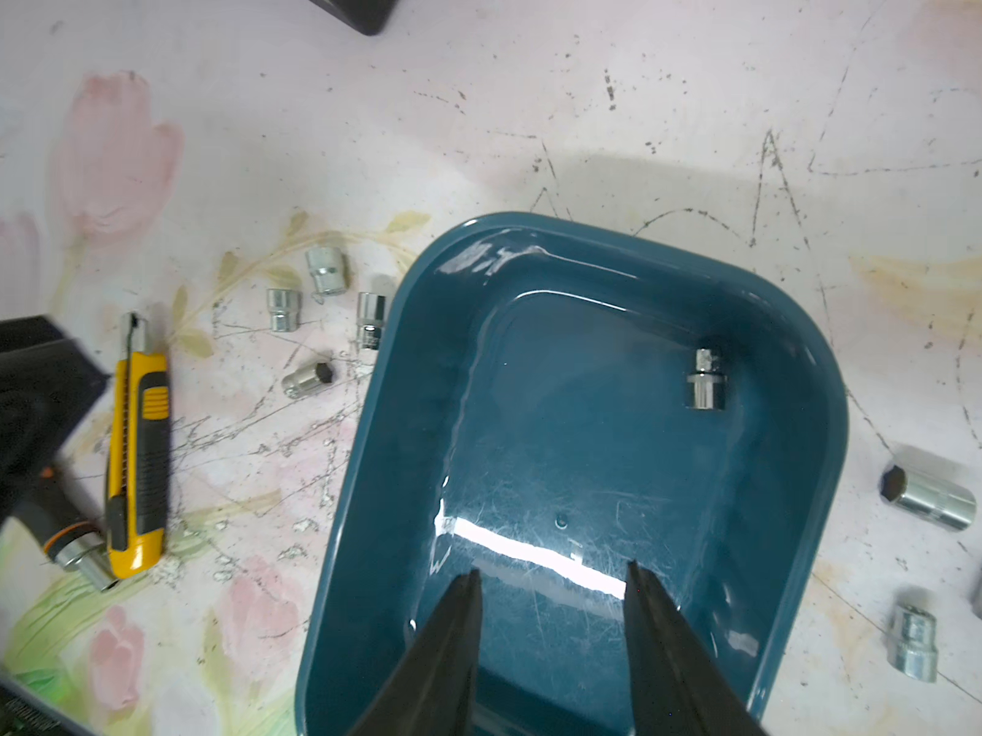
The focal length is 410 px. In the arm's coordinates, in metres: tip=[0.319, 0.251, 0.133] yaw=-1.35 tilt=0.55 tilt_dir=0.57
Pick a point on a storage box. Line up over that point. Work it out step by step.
Storage box: at (570, 446)
Where the gripper would land: (597, 481)
Gap right in the picture ≈ -0.014 m
Gap up in the picture ≈ 0.016 m
Picture right, in the arm's axes = (cos(yaw), sin(yaw)) = (cos(-1.35), sin(-1.35)) = (0.219, -0.976)
Picture up, in the arm's axes = (-sin(yaw), cos(yaw)) = (0.976, 0.219)
Move = gap right × picture right + gap up × picture up = -0.014 × (0.219, -0.976) + 0.016 × (0.976, 0.219) = (0.013, 0.017) m
Goal = tip + move = (0.319, 0.251) + (0.013, 0.017) = (0.332, 0.268) m
Distance to move = √(0.013² + 0.017²) = 0.021 m
Lined up already (within 0.02 m)? 0.021 ≥ 0.02, so no
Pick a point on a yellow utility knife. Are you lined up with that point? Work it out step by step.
Yellow utility knife: at (138, 446)
Where the gripper would land: (597, 481)
Gap right in the picture ≈ -0.286 m
Gap up in the picture ≈ 0.008 m
Picture right, in the arm's axes = (cos(yaw), sin(yaw)) = (cos(-1.35), sin(-1.35)) = (0.219, -0.976)
Picture up, in the arm's axes = (-sin(yaw), cos(yaw)) = (0.976, 0.219)
Move = gap right × picture right + gap up × picture up = -0.286 × (0.219, -0.976) + 0.008 × (0.976, 0.219) = (-0.055, 0.281) m
Goal = tip + move = (0.319, 0.251) + (-0.055, 0.281) = (0.264, 0.532) m
Distance to move = √((-0.055)² + 0.281²) = 0.286 m
Lined up (within 0.02 m)? 0.286 ≥ 0.02, so no
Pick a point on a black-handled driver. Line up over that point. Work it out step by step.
Black-handled driver: at (72, 542)
Where the gripper would land: (597, 481)
Gap right in the picture ≈ -0.345 m
Gap up in the picture ≈ -0.054 m
Picture right, in the arm's axes = (cos(yaw), sin(yaw)) = (cos(-1.35), sin(-1.35)) = (0.219, -0.976)
Picture up, in the arm's axes = (-sin(yaw), cos(yaw)) = (0.976, 0.219)
Move = gap right × picture right + gap up × picture up = -0.345 × (0.219, -0.976) + (-0.054) × (0.976, 0.219) = (-0.128, 0.325) m
Goal = tip + move = (0.319, 0.251) + (-0.128, 0.325) = (0.191, 0.576) m
Distance to move = √((-0.128)² + 0.325²) = 0.349 m
Lined up already (within 0.02 m)? 0.349 ≥ 0.02, so no
